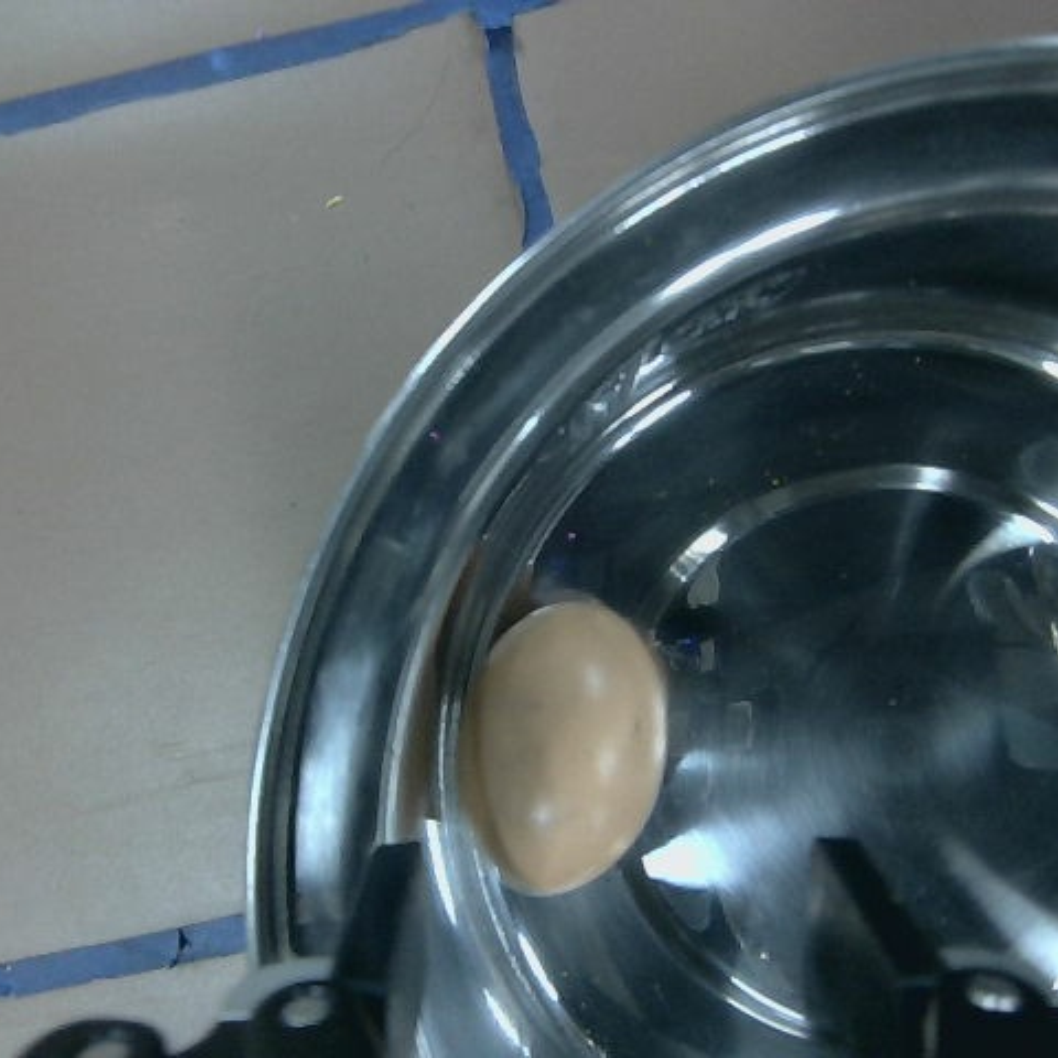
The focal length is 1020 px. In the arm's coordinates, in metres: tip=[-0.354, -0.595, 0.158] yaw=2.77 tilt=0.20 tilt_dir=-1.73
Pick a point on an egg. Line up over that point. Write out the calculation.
Egg: at (560, 754)
Where the gripper would land: (604, 824)
Error right in the image ~ -0.009 m
Error up in the image ~ 0.016 m
Image right, in the arm's axes = (cos(yaw), sin(yaw)) = (cos(2.77), sin(2.77)) = (-0.932, 0.363)
Image up, in the arm's axes = (-sin(yaw), cos(yaw)) = (-0.363, -0.932)
Move = error right * image right + error up * image up = -0.009 * (-0.932, 0.363) + 0.016 * (-0.363, -0.932) = (0.003, -0.018) m
Target = tip + move = (-0.354, -0.595) + (0.003, -0.018) = (-0.351, -0.613) m
Length of the move = sqrt(0.003**2 + (-0.018)**2) = 0.018 m
Lined up before moving (within 0.02 m)? 0.018 < 0.02, so yes
